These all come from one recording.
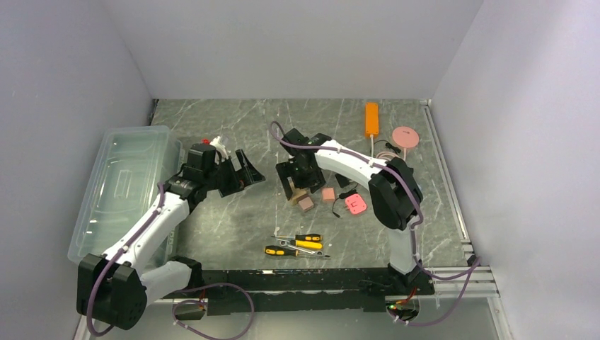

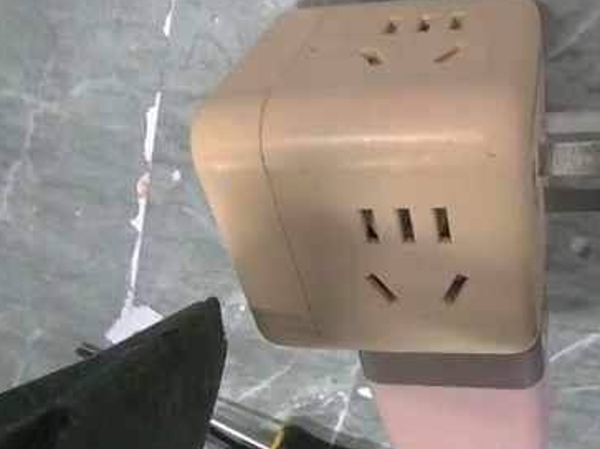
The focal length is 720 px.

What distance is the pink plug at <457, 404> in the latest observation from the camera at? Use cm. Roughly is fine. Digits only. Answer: 16
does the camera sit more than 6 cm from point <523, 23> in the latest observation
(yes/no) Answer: yes
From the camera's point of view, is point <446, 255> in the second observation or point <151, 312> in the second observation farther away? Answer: point <151, 312> in the second observation
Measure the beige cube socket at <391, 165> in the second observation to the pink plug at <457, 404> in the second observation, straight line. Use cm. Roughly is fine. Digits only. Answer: 7
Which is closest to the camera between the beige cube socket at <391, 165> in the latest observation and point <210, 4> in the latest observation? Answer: beige cube socket at <391, 165> in the latest observation
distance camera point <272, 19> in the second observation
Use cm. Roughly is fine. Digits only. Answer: 17
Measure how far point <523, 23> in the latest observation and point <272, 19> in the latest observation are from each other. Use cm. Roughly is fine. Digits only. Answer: 6
